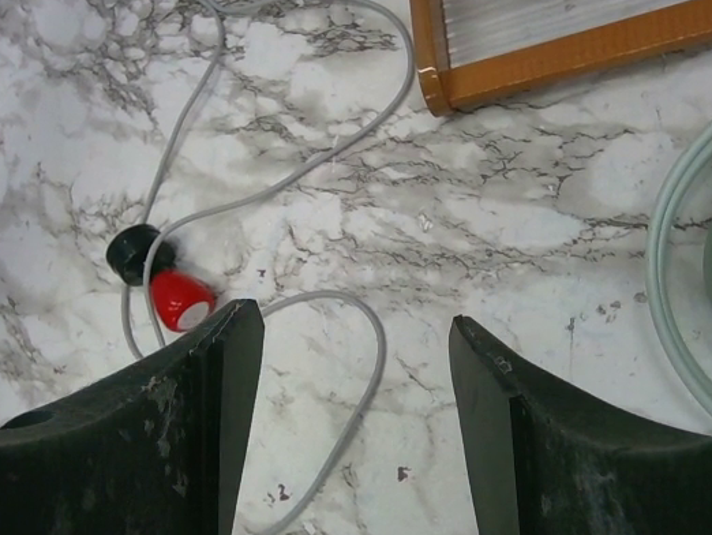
**Estimate the distance between the camera and the rack located at (613,47). Use a full sentence.**
The depth of the rack located at (613,47) is 10 inches.

**What's the distance to the spot at (66,381) from the camera position? Use a full sentence.**
The distance between the lens and the spot at (66,381) is 17 inches.

**Which would the camera see as farther away: the spot at (355,370) or the spot at (14,131)? Use a full sentence.**
Seen from the camera, of the spot at (355,370) and the spot at (14,131) the further one is the spot at (14,131).

